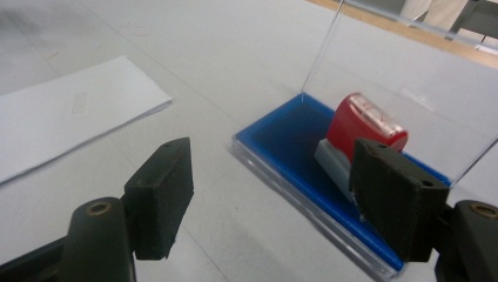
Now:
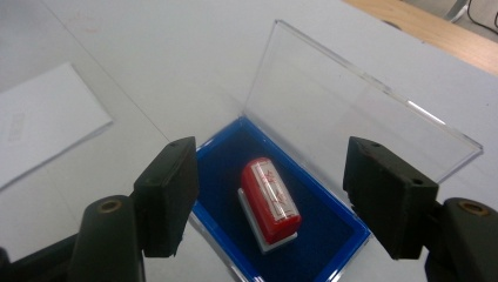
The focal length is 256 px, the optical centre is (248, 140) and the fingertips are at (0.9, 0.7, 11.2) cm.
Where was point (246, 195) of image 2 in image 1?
[330, 142]
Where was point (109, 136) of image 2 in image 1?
[171, 112]
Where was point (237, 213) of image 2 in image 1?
[316, 167]
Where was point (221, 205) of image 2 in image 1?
[298, 160]
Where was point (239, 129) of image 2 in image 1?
[300, 104]
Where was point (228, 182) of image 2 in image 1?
[301, 143]
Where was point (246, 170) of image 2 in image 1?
[338, 110]
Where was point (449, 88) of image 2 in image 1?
[475, 82]
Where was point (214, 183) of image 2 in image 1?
[287, 143]
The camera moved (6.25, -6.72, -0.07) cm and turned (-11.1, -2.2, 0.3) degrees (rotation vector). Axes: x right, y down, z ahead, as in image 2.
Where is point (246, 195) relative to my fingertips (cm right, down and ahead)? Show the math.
Same point in image 1: (330, 142)
Lens distortion: small
With the camera's turn undone = (330, 142) rotated by (11.1, 2.2, -0.3) degrees = (342, 91)
Disparity in y = 91 - 195 = -104 px
Pixels from centre = 91 - 140 = -49 px
Depth = (focal length * move down - pixels from centre * move ahead) / disparity = (256 * (-6.72) - (-49) * (-0.07)) / (-104) = (-1720.32 - 3.43) / (-104) = -1723.75 / (-104) = 16.6 cm
Right of the camera = (x - centre x) * depth / focal length = (246 - 248) * 16.6 / 256 = -0.1 cm
Down from the camera = (y - centre y) * depth / focal length = (195 - 140) * 16.6 / 256 = 3.6 cm
Offset = (right, down, depth) - fingertips = (-0.1, 3.6, 16.6) - (0.9, 0.7, 11.2) = (-1.0, 2.9, 5.4) cm
Would closing now pinch that exact spot? no
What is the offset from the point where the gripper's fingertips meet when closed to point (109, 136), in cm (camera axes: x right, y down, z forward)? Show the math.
Same point in image 1: (171, 112)
Lens distortion: small
With the camera's turn undone = (171, 112) rotated by (11.1, 2.2, -0.3) degrees = (178, 61)
Disparity in y = 61 - 136 = -75 px
Pixels from centre = 61 - 140 = -79 px
Depth = (focal length * move down - pixels from centre * move ahead) / disparity = (256 * (-6.72) - (-79) * (-0.07)) / (-75) = (-1720.32 - 5.53) / (-75) = -1725.85 / (-75) = 23.0 cm
Right of the camera = (x - centre x) * depth / focal length = (109 - 248) * 23.0 / 256 = -12.5 cm
Down from the camera = (y - centre y) * depth / focal length = (136 - 140) * 23.0 / 256 = -0.4 cm
Offset = (right, down, depth) - fingertips = (-12.5, -0.4, 23.0) - (0.9, 0.7, 11.2) = (-13.4, -1.1, 11.8) cm
Would closing now pinch that exact spot? no
